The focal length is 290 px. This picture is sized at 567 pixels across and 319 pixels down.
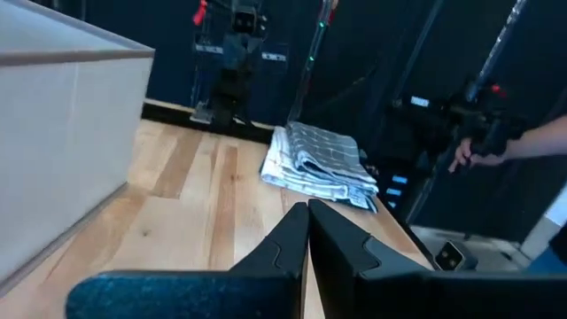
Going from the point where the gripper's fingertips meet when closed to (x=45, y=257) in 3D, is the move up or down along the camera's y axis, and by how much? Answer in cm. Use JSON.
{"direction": "down", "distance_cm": 7.6}

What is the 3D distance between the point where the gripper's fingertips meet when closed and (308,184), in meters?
0.449

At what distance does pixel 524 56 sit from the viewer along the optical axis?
1.539 m

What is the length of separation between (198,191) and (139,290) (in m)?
0.452

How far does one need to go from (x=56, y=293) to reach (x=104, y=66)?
216 mm

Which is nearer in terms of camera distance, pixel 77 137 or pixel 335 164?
pixel 77 137

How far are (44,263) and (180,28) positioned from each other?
130.6 cm

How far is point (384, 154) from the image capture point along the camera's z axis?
0.894m

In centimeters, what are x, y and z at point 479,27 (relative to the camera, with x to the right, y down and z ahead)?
(99.6, -69.8, 145.6)

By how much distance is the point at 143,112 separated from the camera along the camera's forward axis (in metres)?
0.707

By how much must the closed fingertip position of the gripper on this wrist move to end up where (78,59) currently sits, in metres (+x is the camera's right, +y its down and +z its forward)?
(-0.186, -0.106, 0.131)

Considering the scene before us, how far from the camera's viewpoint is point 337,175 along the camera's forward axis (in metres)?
0.560

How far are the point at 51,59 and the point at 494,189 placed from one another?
2.623m

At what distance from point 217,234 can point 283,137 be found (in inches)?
13.36

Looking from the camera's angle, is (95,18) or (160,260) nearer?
(160,260)

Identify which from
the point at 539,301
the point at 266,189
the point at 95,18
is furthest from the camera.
the point at 95,18

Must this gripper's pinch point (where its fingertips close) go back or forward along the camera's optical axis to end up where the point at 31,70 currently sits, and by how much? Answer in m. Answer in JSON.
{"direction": "forward", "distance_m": 0.092}

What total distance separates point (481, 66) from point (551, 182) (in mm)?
1276

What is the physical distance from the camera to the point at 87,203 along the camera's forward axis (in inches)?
14.18

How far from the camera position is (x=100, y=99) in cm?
29.7

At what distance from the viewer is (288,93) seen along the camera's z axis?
1.446 m

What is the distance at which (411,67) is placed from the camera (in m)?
1.516

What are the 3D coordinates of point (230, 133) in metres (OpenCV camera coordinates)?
(-0.143, -0.077, 0.748)

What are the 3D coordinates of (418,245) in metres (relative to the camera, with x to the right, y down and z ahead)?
(0.233, 0.146, 0.501)

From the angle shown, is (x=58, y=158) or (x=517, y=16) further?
(x=517, y=16)

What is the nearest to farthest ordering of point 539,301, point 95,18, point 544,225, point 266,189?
1. point 539,301
2. point 266,189
3. point 95,18
4. point 544,225

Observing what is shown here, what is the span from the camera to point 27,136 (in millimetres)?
226
